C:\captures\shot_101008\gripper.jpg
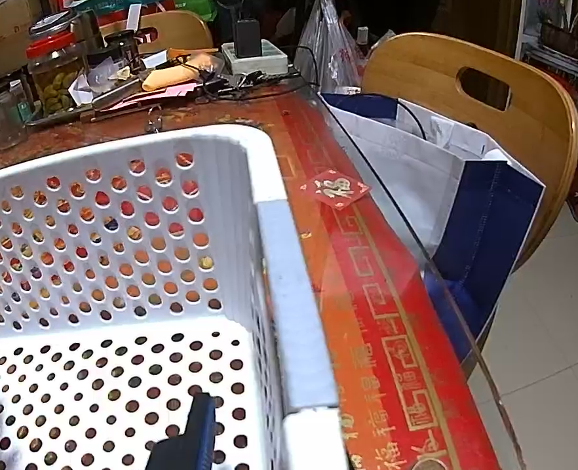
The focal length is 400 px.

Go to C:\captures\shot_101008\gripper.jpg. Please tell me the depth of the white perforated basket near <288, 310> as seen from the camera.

3.7 inches

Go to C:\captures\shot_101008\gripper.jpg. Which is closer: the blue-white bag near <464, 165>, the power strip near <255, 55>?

The blue-white bag

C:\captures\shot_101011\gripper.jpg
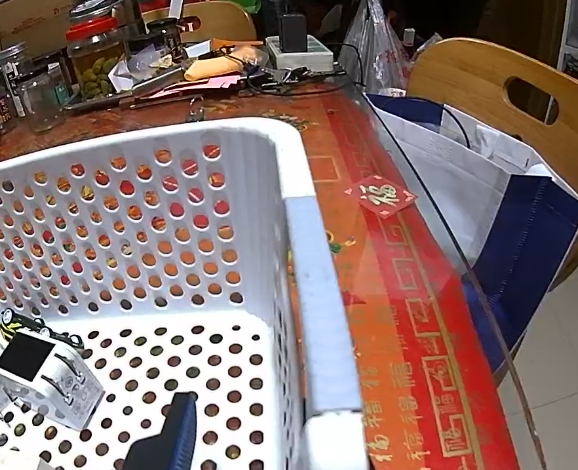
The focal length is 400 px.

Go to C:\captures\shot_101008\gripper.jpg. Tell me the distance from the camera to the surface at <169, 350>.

8.6 inches

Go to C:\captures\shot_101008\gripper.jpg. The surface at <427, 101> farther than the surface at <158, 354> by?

15.5 inches

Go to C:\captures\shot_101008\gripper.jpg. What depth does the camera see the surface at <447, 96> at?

22.9 inches

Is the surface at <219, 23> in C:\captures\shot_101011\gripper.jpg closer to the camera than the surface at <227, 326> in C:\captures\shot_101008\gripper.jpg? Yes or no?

No

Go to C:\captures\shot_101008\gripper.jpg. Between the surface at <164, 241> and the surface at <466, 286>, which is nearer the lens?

The surface at <164, 241>

